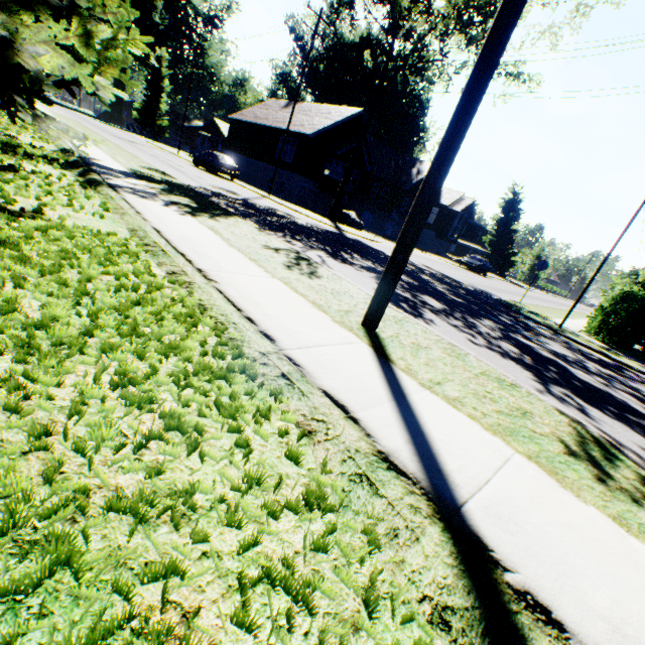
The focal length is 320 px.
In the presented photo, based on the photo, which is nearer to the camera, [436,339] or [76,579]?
[76,579]

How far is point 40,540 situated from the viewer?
1.09 metres

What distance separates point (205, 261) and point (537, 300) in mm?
30859

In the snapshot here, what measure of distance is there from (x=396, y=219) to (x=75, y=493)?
44.1 metres

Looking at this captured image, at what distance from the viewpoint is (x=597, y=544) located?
1903mm

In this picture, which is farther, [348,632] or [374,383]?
[374,383]

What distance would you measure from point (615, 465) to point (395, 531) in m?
2.80

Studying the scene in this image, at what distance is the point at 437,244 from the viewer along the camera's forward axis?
43719 mm

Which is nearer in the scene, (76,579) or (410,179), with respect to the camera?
(76,579)

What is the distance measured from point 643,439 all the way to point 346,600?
16.6 feet

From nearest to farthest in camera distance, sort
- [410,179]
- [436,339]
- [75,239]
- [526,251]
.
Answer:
1. [75,239]
2. [436,339]
3. [410,179]
4. [526,251]

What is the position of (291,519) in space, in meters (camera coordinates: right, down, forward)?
(-0.14, 0.90, 1.48)

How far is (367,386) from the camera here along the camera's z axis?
2.68 metres

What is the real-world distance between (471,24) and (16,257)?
72.5 ft

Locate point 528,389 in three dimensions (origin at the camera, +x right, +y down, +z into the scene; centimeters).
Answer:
(263, 85, 411)

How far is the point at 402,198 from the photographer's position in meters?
40.2

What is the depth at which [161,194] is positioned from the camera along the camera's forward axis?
25.5ft

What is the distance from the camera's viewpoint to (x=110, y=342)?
2.07 meters

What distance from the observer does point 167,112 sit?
63688 mm

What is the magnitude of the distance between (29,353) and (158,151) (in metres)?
33.2

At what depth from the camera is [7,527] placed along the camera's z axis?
1060 millimetres

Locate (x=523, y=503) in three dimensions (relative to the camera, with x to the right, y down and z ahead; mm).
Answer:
(1252, 1126, 2008)

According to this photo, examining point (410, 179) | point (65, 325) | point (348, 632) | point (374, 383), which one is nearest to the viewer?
point (348, 632)
